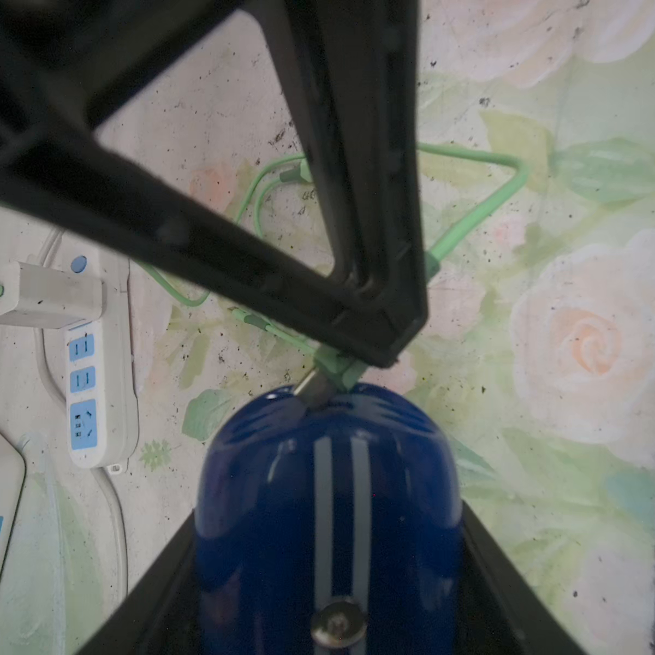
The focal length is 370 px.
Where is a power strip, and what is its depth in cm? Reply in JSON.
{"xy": [99, 364], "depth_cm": 28.6}
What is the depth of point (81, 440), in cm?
28.9
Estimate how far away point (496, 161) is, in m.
0.195
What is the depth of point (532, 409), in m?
0.179
